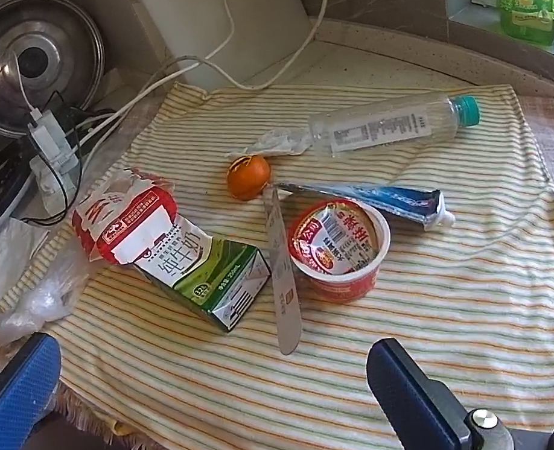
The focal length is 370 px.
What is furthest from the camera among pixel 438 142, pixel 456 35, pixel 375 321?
pixel 456 35

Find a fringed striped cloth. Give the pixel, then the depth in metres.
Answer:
(419, 322), 0.252 metres

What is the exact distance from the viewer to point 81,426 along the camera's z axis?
286mm

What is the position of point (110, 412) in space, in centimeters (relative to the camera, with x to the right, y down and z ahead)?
(-13.9, 16.6, 27.0)

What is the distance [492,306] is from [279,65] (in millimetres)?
534

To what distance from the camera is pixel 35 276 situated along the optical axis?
0.385m

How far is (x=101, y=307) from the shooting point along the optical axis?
1.102 ft

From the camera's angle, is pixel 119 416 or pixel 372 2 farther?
pixel 372 2

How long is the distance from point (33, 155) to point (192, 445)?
520mm

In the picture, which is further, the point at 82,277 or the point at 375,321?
the point at 82,277

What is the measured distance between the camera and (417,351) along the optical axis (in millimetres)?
237

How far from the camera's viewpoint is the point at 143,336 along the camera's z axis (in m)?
0.308

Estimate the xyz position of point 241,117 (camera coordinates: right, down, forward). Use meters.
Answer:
(-0.048, -0.150, 0.505)

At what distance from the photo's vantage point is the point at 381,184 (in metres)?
0.367

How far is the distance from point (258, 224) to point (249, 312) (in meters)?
0.100

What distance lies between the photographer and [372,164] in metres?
0.390

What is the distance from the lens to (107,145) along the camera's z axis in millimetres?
551

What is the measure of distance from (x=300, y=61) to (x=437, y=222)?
1.420 feet
